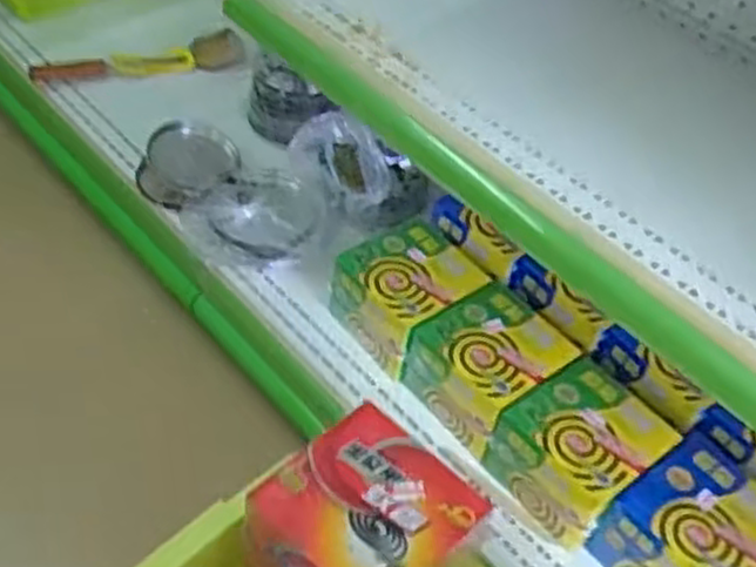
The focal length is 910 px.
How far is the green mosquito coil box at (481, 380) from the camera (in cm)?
103.7
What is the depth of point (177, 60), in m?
1.463
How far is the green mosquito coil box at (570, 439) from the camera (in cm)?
97.2
